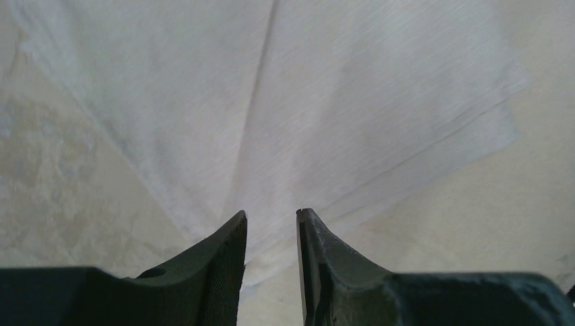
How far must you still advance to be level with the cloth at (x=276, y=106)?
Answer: 0.086 m
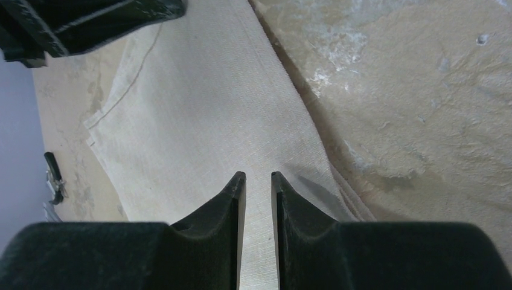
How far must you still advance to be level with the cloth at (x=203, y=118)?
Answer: 0.067 m
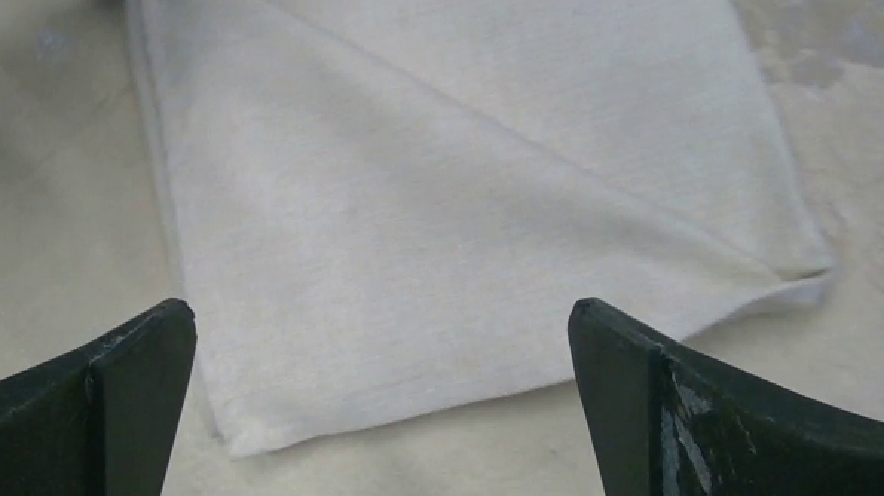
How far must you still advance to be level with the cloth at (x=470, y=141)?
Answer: 0.122 m
